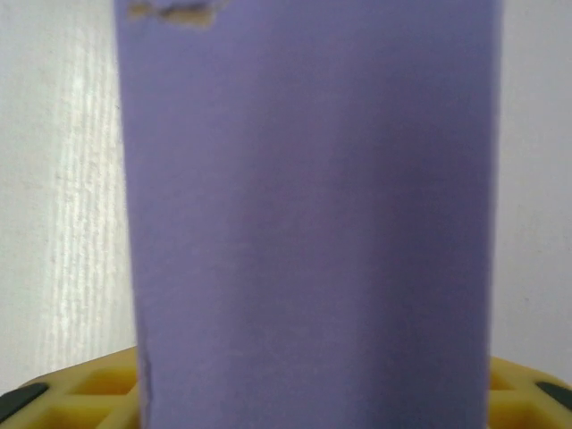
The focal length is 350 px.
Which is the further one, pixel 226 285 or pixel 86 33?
pixel 86 33

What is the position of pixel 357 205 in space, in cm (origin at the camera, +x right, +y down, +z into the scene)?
(1.1, -0.1, 5.4)

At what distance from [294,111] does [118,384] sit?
0.066 metres

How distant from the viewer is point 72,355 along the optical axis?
13.8 cm

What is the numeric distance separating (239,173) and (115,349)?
0.121 metres

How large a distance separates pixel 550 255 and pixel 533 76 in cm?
7.7

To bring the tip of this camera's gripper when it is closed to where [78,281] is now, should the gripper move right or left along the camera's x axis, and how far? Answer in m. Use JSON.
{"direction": "left", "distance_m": 0.083}

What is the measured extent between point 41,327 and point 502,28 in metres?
0.222

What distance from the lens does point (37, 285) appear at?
5.31 inches

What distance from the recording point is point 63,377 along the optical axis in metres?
0.067

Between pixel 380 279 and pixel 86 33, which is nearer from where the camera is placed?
pixel 380 279

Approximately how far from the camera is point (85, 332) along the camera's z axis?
0.138m

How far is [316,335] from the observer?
55mm

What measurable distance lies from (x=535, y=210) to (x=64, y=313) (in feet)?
0.653

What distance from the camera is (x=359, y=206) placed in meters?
0.054

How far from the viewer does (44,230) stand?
0.134m

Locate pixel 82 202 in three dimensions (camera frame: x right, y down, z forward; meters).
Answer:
(-0.079, -0.004, 0.134)

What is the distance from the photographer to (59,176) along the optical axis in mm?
133

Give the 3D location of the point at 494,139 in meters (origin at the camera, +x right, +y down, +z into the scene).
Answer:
(0.087, -0.031, 0.145)

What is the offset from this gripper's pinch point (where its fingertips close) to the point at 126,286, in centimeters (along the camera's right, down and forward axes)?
(-6.5, -0.7, 4.3)

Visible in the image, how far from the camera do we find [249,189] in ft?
0.177

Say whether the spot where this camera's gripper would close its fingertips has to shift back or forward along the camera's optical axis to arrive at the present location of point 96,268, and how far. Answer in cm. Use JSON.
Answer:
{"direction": "forward", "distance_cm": 4.3}

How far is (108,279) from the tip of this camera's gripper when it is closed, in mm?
84

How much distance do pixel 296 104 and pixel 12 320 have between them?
0.148 metres
